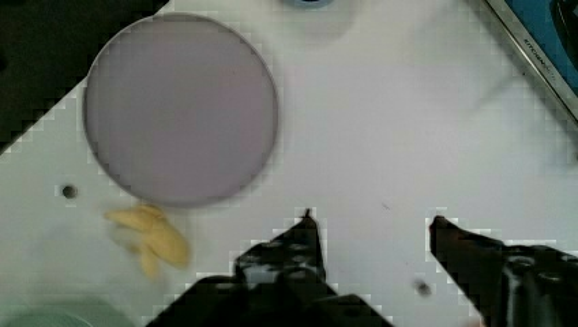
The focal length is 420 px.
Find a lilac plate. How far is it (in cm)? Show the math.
Location: (180, 108)
Endpoints: (83, 109), (277, 109)
Size in the image = 277 - 83 = 194 px
Actual size ~ 22.8 cm
Depth = focal length * actual size / size in the image = 420 * 22.8 / 194 = 49.4 cm
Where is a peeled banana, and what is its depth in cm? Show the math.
Location: (153, 239)
Endpoints: (124, 209), (173, 266)
Size in the image = sqrt((173 - 124)**2 + (266 - 209)**2) = 75 px
Actual size ~ 9.2 cm
Depth = focal length * actual size / size in the image = 420 * 9.2 / 75 = 51.5 cm
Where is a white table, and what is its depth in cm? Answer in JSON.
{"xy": [396, 116], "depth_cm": 51.2}
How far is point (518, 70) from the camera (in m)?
0.518
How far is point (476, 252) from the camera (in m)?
0.144
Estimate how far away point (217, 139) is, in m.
0.504
